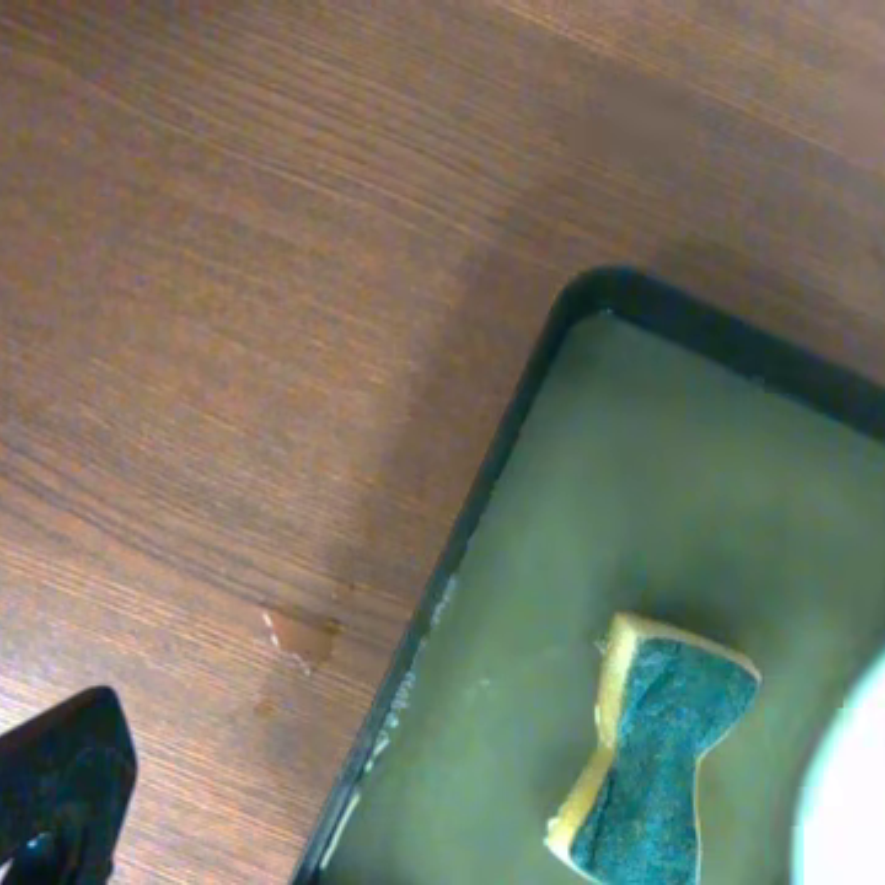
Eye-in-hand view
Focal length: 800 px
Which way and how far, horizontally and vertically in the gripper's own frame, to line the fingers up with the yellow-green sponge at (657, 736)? Right by 1.8 inches, down by 5.9 inches.
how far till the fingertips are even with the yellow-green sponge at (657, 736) Around 5.6 inches.
